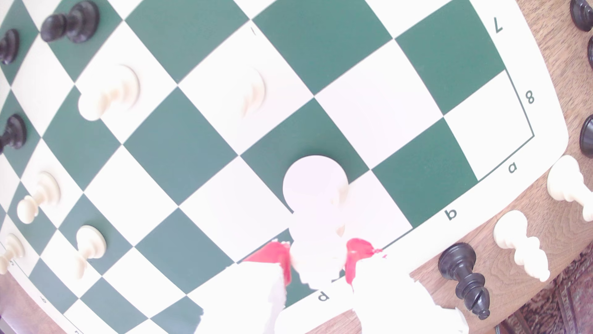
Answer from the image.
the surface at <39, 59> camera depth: 11.9 cm
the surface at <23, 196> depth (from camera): 14.8 cm
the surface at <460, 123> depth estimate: 14.1 cm
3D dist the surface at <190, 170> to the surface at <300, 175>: 4.6 cm
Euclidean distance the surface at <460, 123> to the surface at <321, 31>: 6.5 cm
